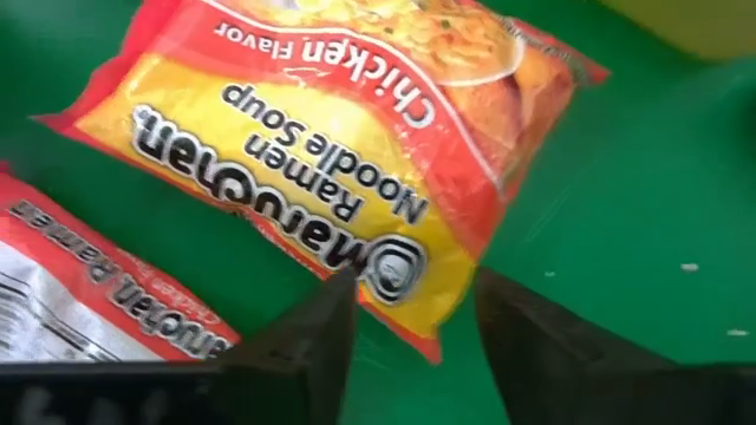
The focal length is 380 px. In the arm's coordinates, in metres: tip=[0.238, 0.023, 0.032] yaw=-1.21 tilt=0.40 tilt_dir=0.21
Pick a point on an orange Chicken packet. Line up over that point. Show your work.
Orange Chicken packet: pixel (353, 154)
Going straight down, the gripper lands at: (413, 280)
Offset right in the image ≈ -0.018 m
Offset up in the image ≈ 0.037 m
Image right, in the arm's axes = (cos(yaw), sin(yaw)) = (cos(-1.21), sin(-1.21)) = (0.353, -0.936)
Image up, in the arm's axes = (-sin(yaw), cos(yaw)) = (0.936, 0.353)
Move = offset right × image right + offset up × image up = -0.018 × (0.353, -0.936) + 0.037 × (0.936, 0.353) = (0.028, 0.030) m
Goal = tip + move = (0.238, 0.023) + (0.028, 0.030) = (0.266, 0.053) m
Distance to move = √(0.028² + 0.030²) = 0.041 m
Lined up to begin with (within 0.02 m)? 0.041 ≥ 0.02, so no
